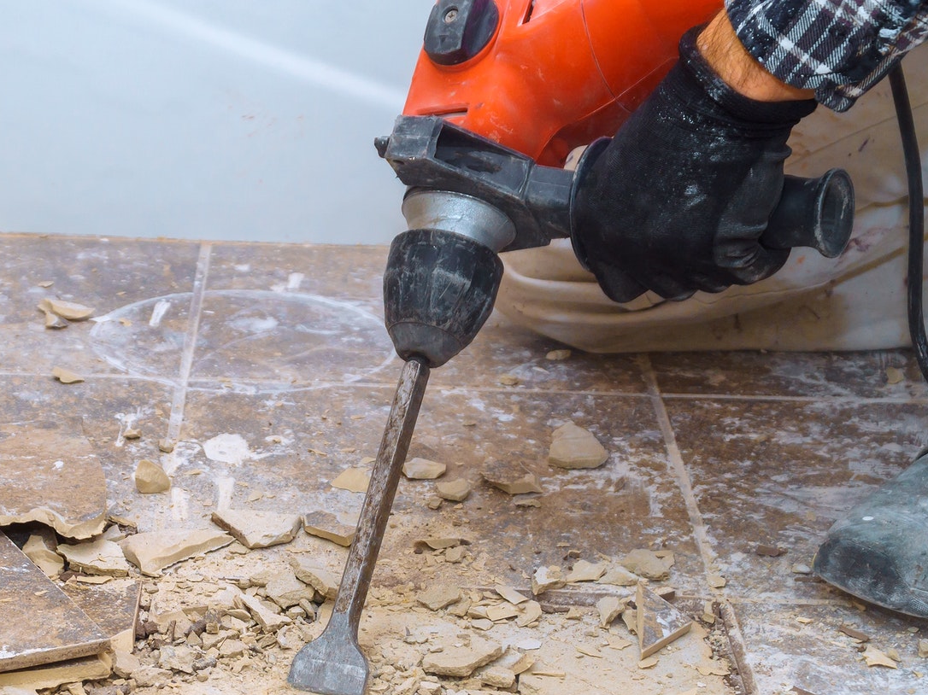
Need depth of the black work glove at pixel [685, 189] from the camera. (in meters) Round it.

1.07 metres

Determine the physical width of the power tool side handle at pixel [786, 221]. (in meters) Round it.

0.04 metres

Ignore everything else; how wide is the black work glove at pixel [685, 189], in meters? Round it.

0.13 metres

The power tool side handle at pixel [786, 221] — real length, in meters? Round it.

0.19 metres

